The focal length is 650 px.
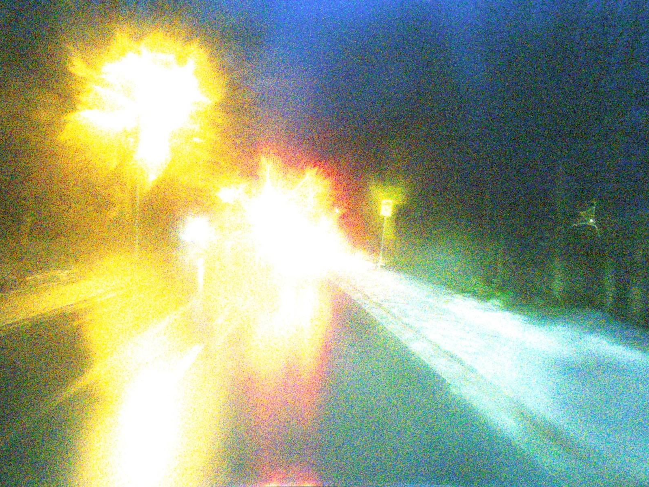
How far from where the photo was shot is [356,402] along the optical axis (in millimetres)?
6417

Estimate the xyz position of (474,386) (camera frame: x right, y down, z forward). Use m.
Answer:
(1.55, 1.42, 6.83)

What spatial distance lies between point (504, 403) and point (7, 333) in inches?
304

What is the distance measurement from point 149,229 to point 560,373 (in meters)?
32.7

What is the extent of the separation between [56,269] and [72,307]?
8402mm

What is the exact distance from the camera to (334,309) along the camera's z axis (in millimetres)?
14390

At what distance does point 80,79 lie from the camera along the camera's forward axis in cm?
1888

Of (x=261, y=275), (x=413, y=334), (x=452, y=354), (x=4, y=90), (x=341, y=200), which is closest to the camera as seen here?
(x=452, y=354)

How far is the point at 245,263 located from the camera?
2262cm

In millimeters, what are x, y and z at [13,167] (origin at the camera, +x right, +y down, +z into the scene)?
(-10652, -2479, 22135)

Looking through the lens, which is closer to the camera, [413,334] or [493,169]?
[413,334]

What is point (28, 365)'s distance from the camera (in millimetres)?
7595

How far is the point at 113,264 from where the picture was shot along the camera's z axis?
80.1 ft

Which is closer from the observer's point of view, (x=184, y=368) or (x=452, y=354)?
(x=184, y=368)

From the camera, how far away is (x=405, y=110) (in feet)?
122

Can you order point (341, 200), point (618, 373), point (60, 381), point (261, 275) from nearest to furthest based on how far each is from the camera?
1. point (60, 381)
2. point (618, 373)
3. point (261, 275)
4. point (341, 200)

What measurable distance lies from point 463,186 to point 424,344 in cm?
2098

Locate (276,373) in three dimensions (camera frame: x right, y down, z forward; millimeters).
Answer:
(-548, 1422, 7497)

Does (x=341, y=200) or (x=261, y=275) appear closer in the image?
(x=261, y=275)

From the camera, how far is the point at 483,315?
40.7ft

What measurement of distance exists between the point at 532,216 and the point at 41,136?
18.0 metres

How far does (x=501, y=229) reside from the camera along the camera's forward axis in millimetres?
29690

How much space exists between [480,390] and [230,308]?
26.6 ft
